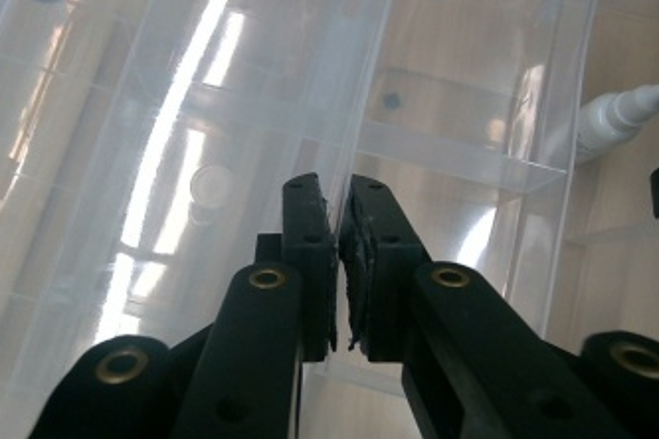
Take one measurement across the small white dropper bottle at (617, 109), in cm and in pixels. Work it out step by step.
Real size ≈ 2.8 cm
Edge pixels: (609, 93), (631, 137)
Apparent size = √((631 − 609)² + (137 − 93)²) = 49 px
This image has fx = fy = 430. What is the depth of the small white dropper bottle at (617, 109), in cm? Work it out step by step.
Distance = focal length × real size ÷ apparent size = 430 × 2.8 ÷ 49 = 24.6 cm
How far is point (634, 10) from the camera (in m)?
0.31
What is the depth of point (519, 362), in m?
0.06
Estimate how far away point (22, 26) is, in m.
0.30
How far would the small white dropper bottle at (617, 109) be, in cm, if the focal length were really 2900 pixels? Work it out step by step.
Distance = focal length × real size ÷ apparent size = 2900 × 2.8 ÷ 49 = 165.7 cm
